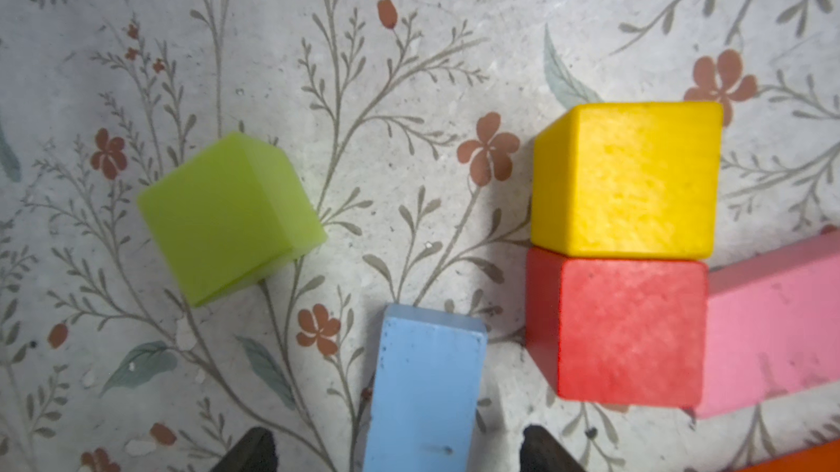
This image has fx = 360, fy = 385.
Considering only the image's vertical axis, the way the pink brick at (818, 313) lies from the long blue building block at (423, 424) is up.
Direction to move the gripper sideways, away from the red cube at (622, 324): left.
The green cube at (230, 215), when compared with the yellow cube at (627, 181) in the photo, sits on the left.
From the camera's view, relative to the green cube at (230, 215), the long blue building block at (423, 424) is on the right.
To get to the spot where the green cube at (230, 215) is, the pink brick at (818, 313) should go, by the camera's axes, 14.5 centimetres left, 2.3 centimetres up and 0.3 centimetres back.
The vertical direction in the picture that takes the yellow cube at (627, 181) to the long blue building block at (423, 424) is down.
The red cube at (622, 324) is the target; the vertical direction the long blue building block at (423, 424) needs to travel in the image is up.
